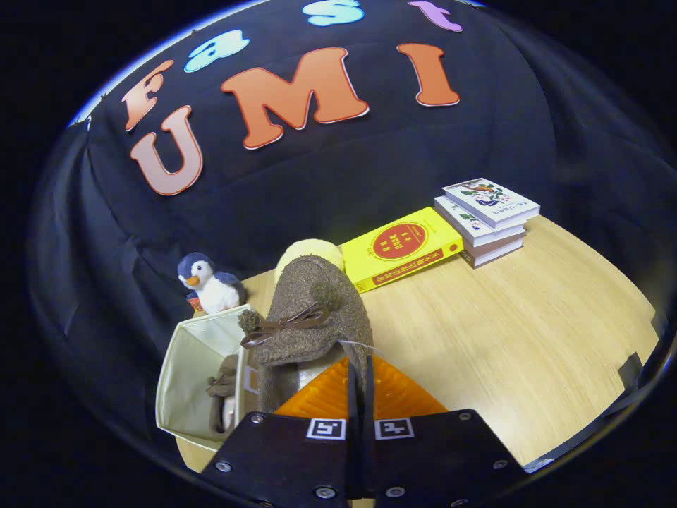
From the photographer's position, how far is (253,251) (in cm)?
77.5

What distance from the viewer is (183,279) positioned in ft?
1.556

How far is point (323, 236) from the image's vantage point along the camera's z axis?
0.746 m

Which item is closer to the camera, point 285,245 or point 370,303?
point 370,303

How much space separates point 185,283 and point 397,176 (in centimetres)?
67.6

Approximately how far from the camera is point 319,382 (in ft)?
0.344

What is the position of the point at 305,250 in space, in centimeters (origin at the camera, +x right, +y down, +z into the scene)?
(-7.1, -1.0, 48.3)

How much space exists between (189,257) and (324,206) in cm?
41.6

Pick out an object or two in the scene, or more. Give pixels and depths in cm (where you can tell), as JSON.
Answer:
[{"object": "yellow book", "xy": [403, 248], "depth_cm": 48.8}, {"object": "open storage box", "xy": [190, 367], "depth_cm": 30.8}, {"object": "counter", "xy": [511, 331], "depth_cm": 28.1}, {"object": "brown slipper", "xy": [316, 317]}]

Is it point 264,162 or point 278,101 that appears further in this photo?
point 264,162

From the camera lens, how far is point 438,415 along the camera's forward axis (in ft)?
0.195

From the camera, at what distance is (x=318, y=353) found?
13.5 centimetres

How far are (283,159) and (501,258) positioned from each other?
0.625m

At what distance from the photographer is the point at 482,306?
1.145 feet

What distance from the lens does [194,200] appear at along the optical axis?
25.13 inches

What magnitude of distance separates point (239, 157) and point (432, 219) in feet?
1.829

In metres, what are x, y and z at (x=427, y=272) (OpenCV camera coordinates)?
(0.192, 0.046, 0.473)

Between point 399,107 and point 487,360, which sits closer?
point 487,360
